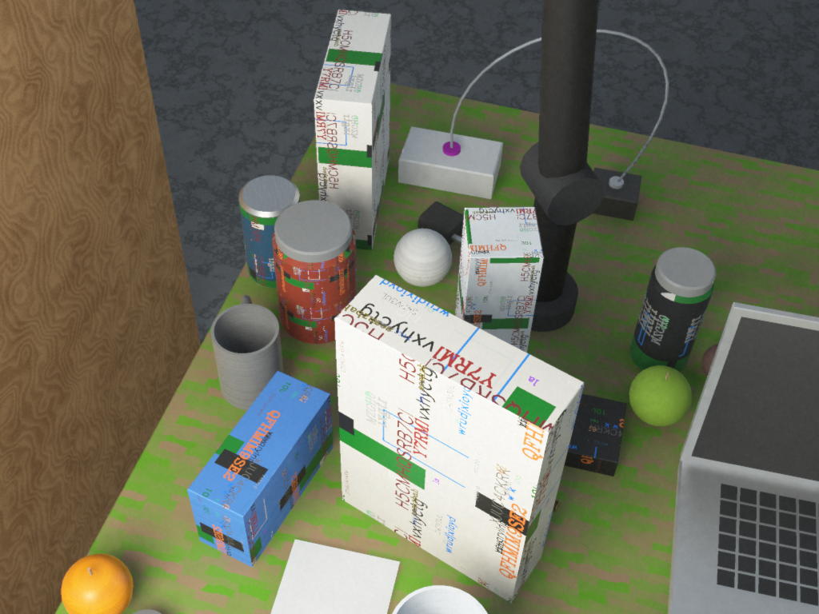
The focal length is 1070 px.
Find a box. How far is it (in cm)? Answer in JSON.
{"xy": [500, 272], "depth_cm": 98.3}
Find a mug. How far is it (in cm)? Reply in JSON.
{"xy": [245, 337], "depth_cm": 113.7}
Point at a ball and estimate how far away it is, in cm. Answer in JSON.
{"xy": [422, 257], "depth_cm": 119.7}
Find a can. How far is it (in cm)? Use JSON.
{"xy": [261, 221], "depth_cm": 115.3}
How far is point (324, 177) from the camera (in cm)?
120.0
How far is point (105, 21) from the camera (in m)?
1.467
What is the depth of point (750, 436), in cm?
104.2
